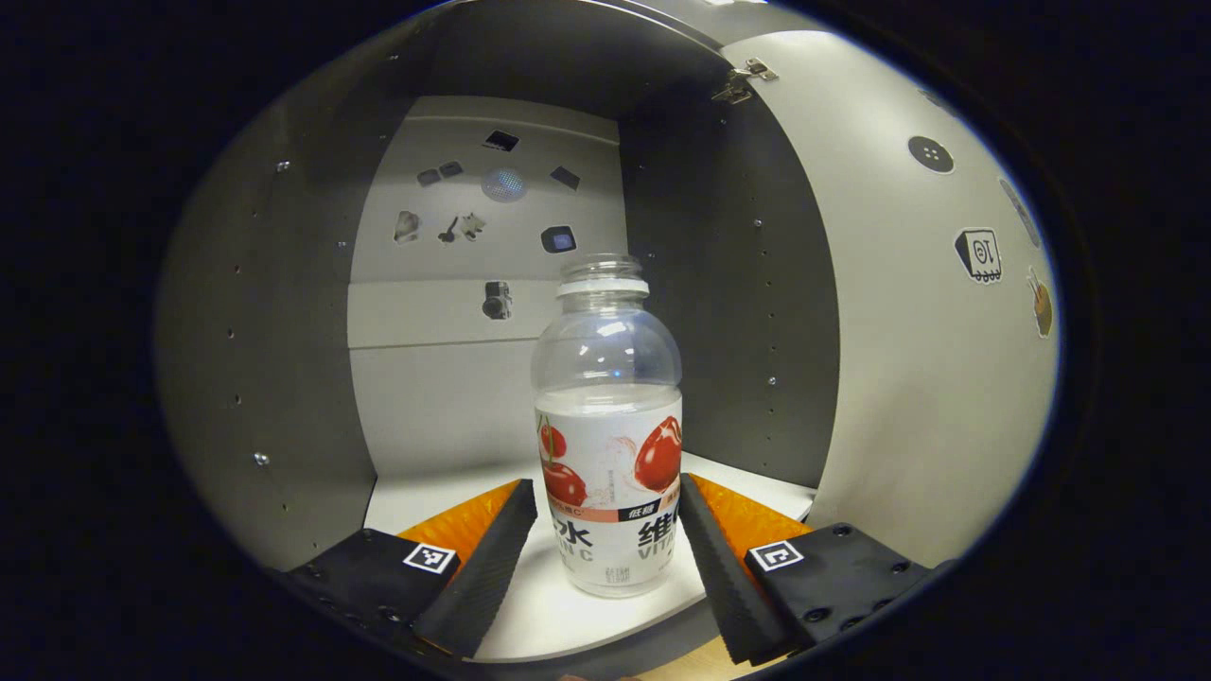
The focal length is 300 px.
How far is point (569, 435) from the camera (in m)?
0.104
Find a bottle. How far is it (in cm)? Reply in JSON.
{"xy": [610, 445], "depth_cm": 10.1}
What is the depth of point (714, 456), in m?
0.304
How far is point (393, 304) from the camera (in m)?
0.262
